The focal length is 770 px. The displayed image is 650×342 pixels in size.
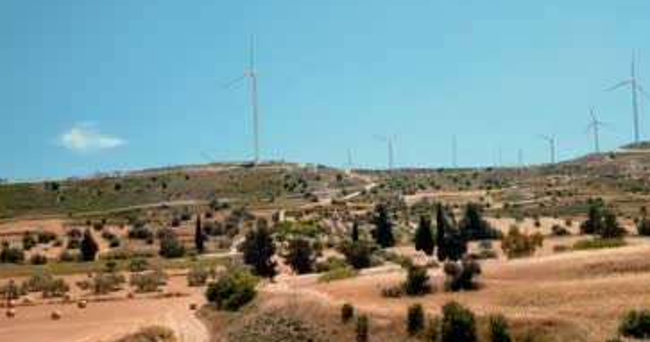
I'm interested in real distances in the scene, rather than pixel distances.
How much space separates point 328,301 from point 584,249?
27863 millimetres

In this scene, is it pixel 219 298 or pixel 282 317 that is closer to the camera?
pixel 282 317

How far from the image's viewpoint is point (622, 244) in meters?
74.4

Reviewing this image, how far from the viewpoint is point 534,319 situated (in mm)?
44104

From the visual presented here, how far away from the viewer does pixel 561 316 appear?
1747 inches

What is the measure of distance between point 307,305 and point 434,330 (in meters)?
15.9

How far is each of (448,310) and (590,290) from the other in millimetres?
10806

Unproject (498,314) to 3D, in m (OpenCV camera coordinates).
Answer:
(10.49, 8.65, 45.96)

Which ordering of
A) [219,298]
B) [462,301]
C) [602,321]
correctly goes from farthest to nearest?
1. [219,298]
2. [462,301]
3. [602,321]

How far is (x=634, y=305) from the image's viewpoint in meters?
45.8

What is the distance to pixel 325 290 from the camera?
67237 mm

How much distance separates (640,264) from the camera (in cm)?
5719

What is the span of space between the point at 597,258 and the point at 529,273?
558 centimetres

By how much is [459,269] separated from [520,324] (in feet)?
59.2

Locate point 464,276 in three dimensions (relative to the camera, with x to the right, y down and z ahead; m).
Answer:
(11.23, 8.49, 61.29)

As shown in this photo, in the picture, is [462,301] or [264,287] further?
[264,287]

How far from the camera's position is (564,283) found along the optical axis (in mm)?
55100

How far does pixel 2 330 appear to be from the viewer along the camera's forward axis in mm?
66265

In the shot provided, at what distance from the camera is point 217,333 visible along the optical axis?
67.4 meters

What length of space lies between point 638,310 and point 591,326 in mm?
3566

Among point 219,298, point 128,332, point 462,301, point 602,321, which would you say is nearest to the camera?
point 602,321

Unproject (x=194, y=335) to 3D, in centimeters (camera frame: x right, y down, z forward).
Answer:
(-1144, 1447, 6809)
